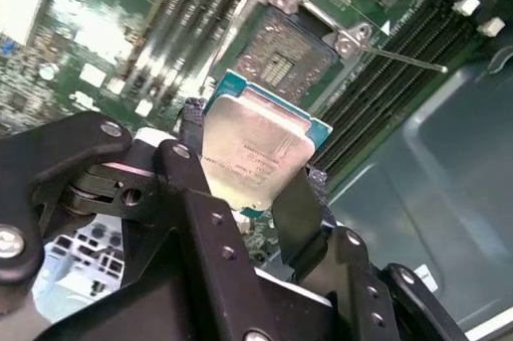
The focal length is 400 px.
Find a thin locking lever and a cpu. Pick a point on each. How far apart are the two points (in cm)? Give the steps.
Thin locking lever: at (404, 59), depth ≈ 23.5 cm
Cpu: at (260, 147), depth ≈ 14.5 cm
Gap across the image ≈ 11.5 cm
Depth gap = 23.5 − 14.5 = 9.0 cm
Straight-line distance = √(gap across the image² + depth gap²) = √(11.5² + 9.0²) = 14.6 cm
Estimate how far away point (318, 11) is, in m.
0.219
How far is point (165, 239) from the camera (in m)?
0.090
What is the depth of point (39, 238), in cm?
6.6
